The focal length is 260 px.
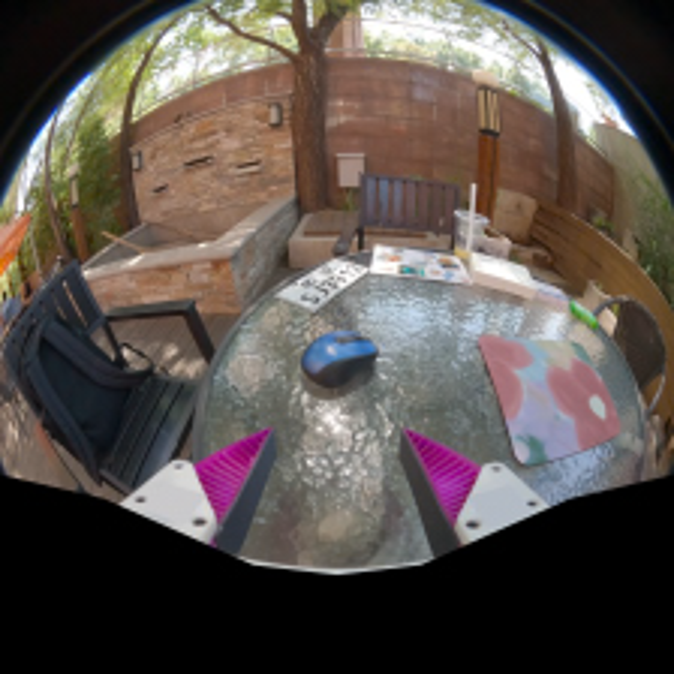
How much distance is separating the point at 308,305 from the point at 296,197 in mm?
2869

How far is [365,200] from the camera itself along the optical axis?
1.074 metres

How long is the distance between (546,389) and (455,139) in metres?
3.484

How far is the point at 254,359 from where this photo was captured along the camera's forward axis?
12.70 inches

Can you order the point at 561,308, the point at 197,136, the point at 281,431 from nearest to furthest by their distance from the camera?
the point at 281,431 → the point at 561,308 → the point at 197,136

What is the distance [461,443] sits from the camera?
0.224 meters

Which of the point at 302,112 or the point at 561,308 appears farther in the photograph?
the point at 302,112

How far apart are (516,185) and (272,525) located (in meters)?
4.110

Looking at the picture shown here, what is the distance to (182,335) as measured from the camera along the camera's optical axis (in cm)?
154.7

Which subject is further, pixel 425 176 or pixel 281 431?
pixel 425 176

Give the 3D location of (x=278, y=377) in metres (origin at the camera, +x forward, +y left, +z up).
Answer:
(0.300, 0.069, -0.048)

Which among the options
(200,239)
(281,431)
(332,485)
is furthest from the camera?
(200,239)

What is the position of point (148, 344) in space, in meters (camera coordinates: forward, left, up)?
(1.477, 1.306, -0.058)

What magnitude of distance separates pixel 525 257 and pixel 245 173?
11.679 feet

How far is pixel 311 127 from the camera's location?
2.185 m

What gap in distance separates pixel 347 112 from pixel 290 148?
85.3 centimetres

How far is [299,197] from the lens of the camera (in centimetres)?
278.1

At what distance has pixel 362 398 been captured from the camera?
276 mm

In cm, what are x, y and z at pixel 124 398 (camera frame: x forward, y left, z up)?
(57.7, 64.3, -18.9)

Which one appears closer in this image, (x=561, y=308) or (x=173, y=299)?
(x=561, y=308)

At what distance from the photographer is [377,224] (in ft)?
3.685

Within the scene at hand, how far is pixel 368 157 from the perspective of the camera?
8.696 feet

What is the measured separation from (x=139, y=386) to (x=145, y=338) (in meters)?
1.197
